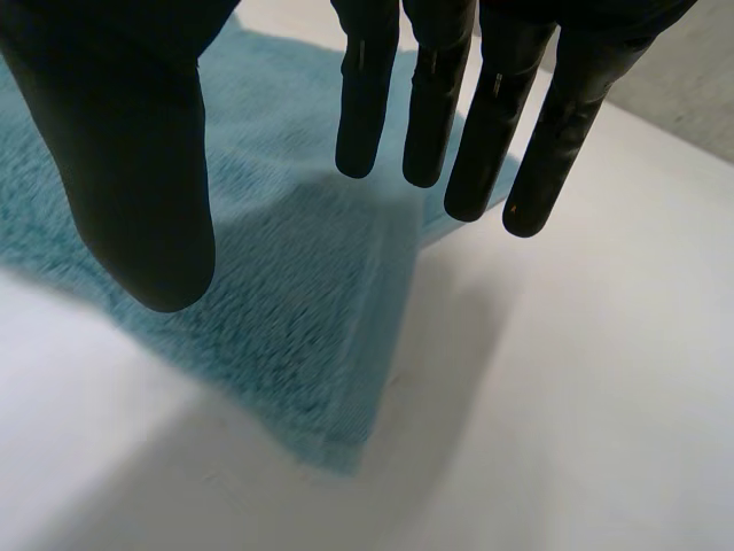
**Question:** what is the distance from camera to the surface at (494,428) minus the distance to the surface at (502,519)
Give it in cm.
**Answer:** approximately 2.0 centimeters

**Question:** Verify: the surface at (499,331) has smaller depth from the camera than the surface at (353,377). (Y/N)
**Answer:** N

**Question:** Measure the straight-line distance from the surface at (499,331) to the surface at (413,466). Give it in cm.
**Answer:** approximately 7.2 centimeters

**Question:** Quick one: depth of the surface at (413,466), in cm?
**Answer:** approximately 13.1 centimeters

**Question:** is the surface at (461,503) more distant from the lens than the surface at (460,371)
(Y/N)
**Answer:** N

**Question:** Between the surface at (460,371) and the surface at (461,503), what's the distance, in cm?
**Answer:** approximately 4.5 centimeters

